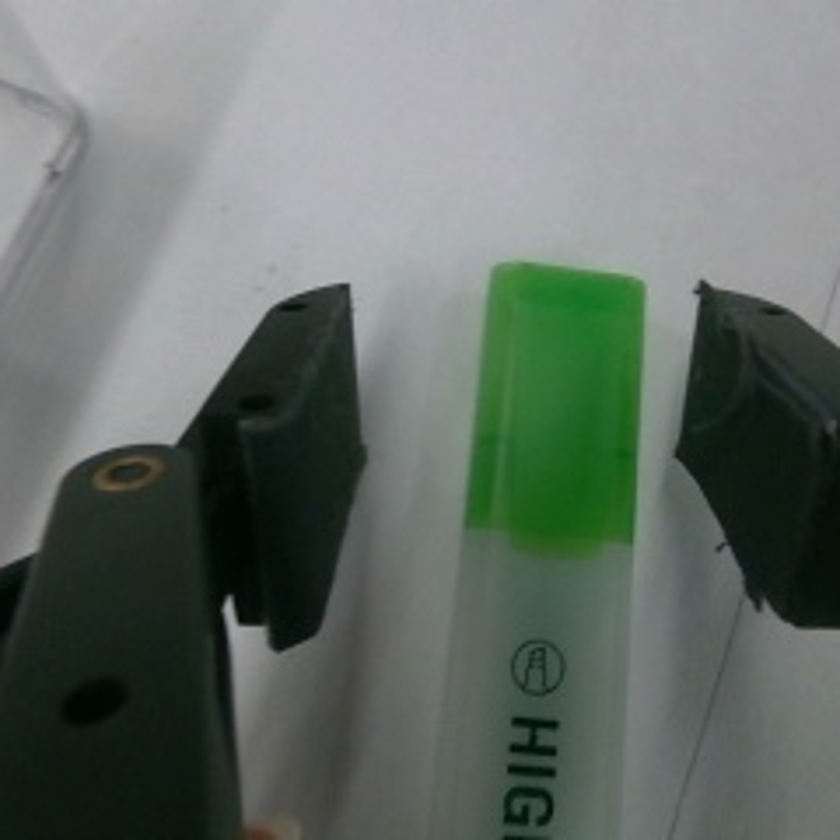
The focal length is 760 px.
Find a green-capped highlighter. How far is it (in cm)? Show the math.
Location: (537, 666)
Endpoints: (464, 549), (628, 563)
Span in pixels = sqrt((628 - 464)^2 + (563 - 549)^2) = 165 px
Actual span: about 2.2 cm
Depth = focal length * actual span / span in pixels = 760 * 2.2 / 165 = 10.1 cm
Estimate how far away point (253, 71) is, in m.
0.13
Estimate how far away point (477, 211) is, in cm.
12.6
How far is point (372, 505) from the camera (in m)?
0.12
